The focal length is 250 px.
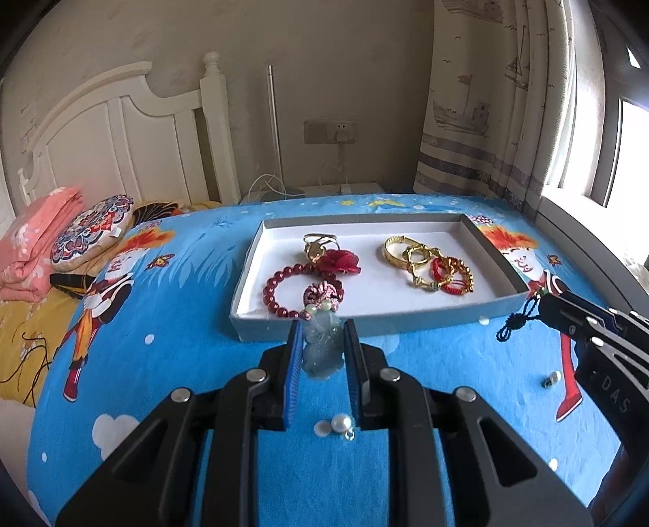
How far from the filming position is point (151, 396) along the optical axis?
158mm

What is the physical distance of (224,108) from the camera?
2.217 feet

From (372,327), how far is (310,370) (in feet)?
0.321

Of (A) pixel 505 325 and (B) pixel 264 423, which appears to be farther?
(A) pixel 505 325

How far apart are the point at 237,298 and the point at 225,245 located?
146 millimetres

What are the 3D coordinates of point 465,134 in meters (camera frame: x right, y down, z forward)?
(0.372, -0.346, 0.510)

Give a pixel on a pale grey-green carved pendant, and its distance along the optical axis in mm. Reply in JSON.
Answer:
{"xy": [322, 348], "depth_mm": 115}

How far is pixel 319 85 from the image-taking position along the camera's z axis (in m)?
0.690

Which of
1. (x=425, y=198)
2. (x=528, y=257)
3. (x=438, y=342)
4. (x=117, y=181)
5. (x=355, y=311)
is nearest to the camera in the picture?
(x=438, y=342)

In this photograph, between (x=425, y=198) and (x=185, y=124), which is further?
(x=185, y=124)

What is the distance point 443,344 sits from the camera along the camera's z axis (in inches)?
7.75

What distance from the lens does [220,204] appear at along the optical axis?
0.829 meters

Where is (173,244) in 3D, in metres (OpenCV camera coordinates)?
(-0.230, -0.035, 0.334)

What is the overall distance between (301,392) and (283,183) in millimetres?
759

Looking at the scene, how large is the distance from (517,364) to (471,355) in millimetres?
54

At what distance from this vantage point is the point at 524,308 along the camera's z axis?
0.707ft

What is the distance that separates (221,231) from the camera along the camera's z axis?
0.353 meters

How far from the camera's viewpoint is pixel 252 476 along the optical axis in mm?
40
